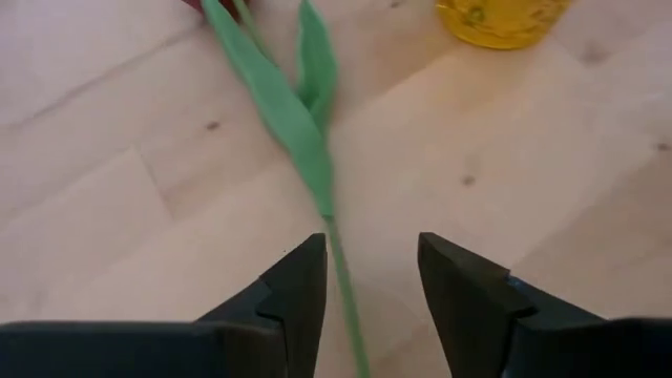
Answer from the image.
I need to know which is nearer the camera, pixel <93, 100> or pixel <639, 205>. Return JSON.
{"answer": "pixel <639, 205>"}
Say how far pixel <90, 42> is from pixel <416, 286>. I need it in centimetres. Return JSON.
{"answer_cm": 20.6}
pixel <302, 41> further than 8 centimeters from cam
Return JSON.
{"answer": true}
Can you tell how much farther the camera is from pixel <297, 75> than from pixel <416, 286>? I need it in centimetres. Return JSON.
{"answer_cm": 3.1}
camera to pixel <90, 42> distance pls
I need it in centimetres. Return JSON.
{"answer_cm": 18.0}
